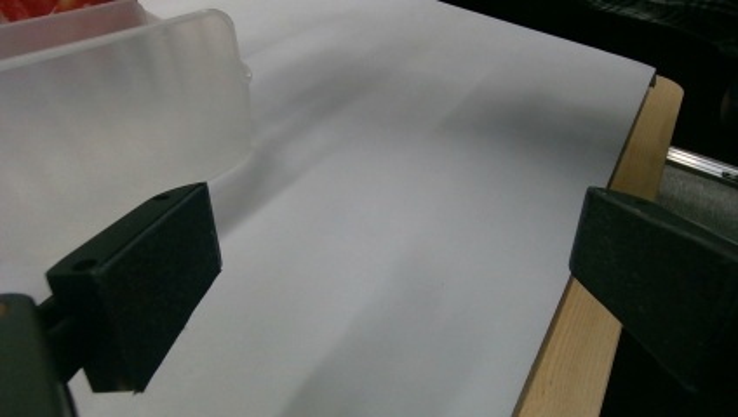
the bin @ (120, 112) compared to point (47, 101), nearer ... point (47, 101)
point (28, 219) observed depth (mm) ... 148
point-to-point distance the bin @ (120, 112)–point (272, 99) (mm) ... 142
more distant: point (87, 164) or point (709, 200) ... point (709, 200)
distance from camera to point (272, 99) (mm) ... 285
